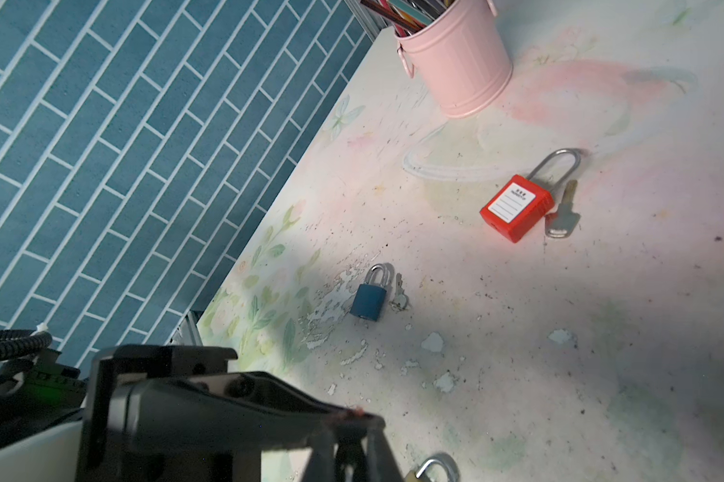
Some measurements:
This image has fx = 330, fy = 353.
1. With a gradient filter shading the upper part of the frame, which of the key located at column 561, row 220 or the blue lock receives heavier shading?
the key
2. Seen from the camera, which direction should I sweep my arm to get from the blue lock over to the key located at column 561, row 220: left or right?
right
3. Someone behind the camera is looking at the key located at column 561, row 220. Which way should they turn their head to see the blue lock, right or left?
left
